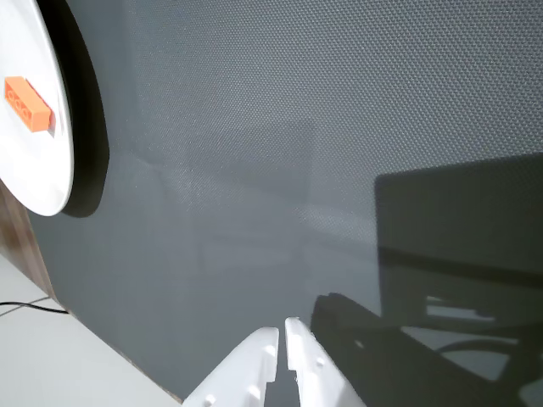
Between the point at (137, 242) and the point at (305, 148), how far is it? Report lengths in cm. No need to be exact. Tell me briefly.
About 15 centimeters.
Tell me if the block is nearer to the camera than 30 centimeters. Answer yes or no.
yes
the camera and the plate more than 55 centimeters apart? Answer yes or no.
no
